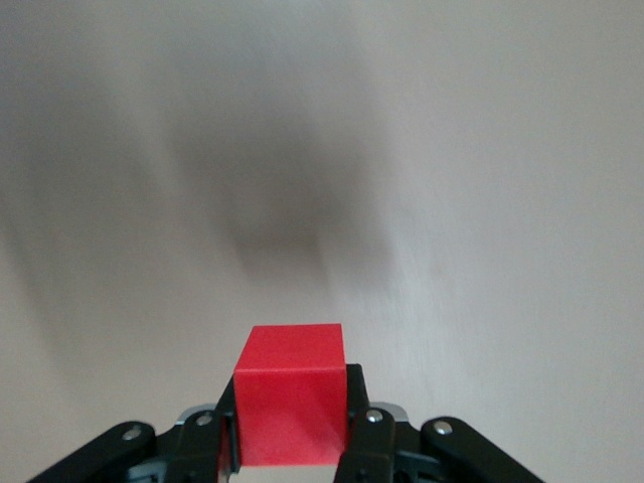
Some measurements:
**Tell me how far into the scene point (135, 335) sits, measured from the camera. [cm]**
26.1

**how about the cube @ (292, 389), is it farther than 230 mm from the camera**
no

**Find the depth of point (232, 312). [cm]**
25.4

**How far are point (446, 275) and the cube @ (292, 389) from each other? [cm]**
15.2

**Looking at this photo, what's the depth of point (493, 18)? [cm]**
22.4

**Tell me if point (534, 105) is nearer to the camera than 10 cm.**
no

